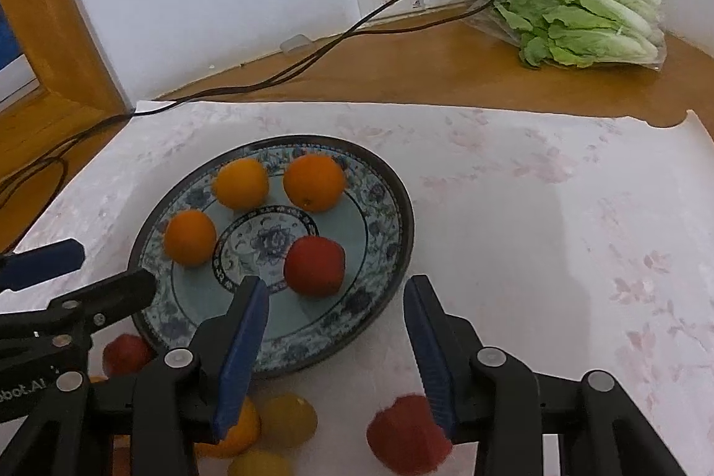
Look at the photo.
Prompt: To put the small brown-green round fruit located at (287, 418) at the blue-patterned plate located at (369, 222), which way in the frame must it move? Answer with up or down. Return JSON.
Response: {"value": "up"}

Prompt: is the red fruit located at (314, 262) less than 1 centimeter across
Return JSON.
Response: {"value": false}

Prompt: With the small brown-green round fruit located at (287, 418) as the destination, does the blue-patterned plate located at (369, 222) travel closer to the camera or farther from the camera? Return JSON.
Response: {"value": "closer"}

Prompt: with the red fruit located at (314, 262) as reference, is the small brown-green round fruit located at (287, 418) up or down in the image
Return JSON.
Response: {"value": "down"}

